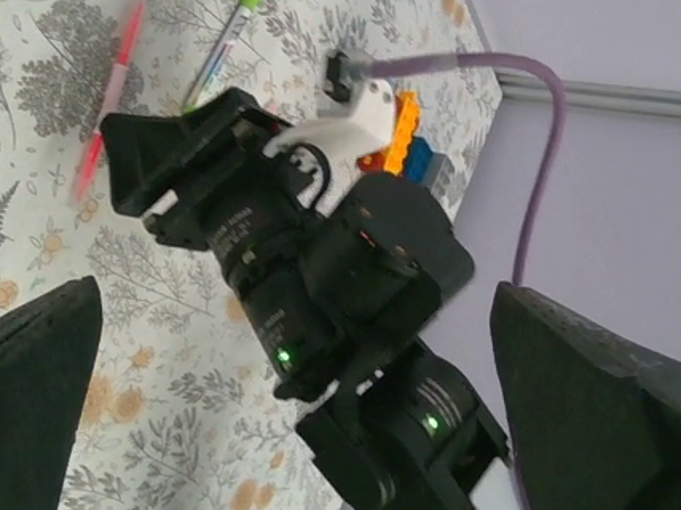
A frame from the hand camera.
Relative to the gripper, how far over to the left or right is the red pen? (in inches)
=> left by 4.4 inches
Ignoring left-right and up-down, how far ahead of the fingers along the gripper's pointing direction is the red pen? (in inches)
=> 12.4 inches
